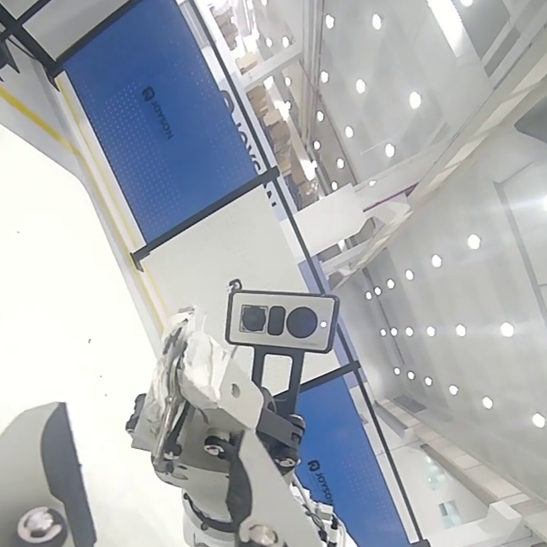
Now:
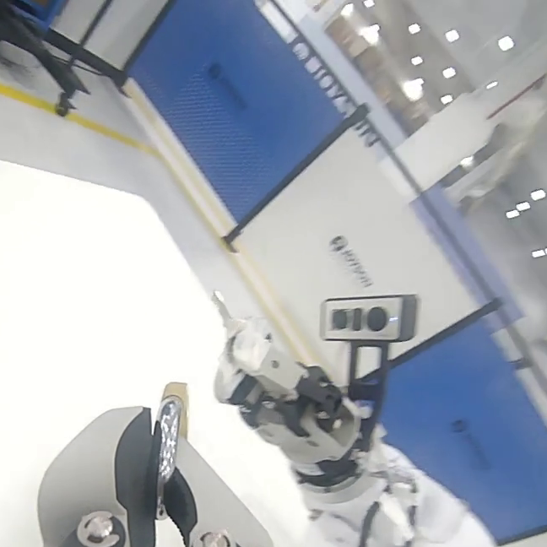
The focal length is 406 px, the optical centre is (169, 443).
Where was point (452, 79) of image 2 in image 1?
[342, 170]
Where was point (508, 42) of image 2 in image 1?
[391, 150]
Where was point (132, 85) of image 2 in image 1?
[63, 79]
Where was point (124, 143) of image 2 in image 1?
[46, 132]
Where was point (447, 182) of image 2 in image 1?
[323, 257]
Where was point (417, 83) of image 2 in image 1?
[313, 165]
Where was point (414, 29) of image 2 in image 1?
[319, 116]
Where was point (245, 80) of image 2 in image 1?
[174, 112]
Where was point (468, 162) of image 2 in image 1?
[342, 244]
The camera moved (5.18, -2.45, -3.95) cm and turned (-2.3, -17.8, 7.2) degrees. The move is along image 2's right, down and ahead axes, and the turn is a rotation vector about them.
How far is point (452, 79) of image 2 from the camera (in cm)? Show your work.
Same point in image 1: (342, 170)
Lens distortion: too large to triangulate
Depth by eye ≈ 410.4 cm
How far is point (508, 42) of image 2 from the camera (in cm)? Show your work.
Same point in image 1: (391, 150)
Lens distortion: too large to triangulate
Depth by eye ≈ 370.5 cm
